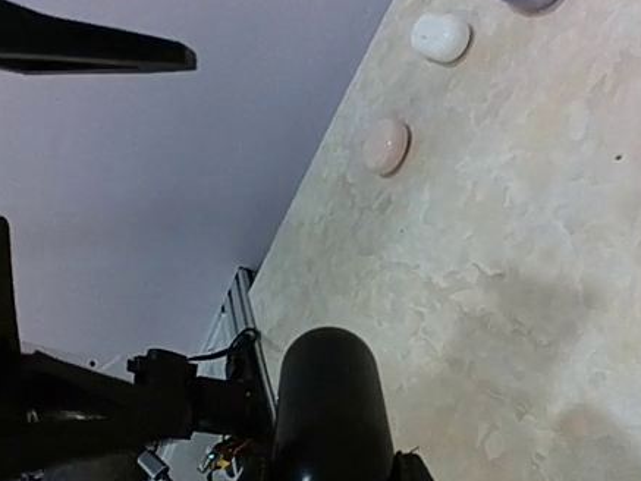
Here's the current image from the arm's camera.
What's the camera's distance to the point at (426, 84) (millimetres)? 397 mm or so.
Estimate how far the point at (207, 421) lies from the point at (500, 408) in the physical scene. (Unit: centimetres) Roughly 33 cm in a straight line.
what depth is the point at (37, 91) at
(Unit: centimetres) The depth is 49 cm.
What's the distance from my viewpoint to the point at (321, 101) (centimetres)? I'd estimate 59 cm.
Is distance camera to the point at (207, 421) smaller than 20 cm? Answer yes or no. no
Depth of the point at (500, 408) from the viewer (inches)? Close to 10 in.
